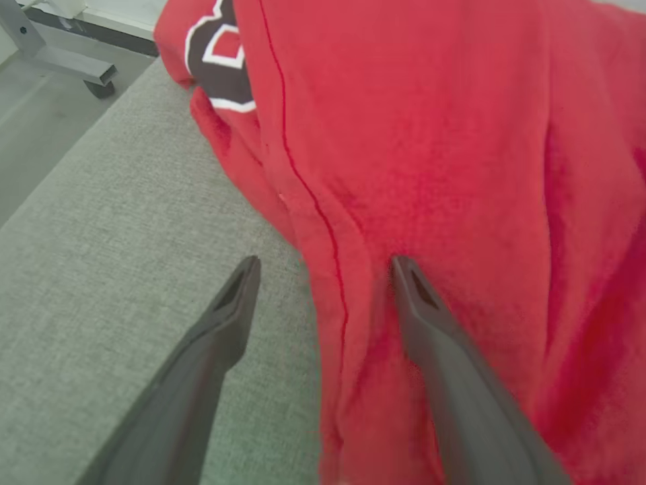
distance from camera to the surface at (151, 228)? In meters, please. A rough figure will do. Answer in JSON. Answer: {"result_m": 0.14}
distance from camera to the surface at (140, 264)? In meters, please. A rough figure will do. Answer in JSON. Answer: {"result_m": 0.13}
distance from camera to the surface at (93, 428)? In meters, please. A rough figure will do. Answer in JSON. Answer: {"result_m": 0.10}
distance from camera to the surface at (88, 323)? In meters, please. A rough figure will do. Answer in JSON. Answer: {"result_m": 0.12}
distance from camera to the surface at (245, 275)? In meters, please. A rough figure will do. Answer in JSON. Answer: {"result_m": 0.10}
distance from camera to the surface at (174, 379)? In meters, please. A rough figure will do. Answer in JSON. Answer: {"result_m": 0.06}
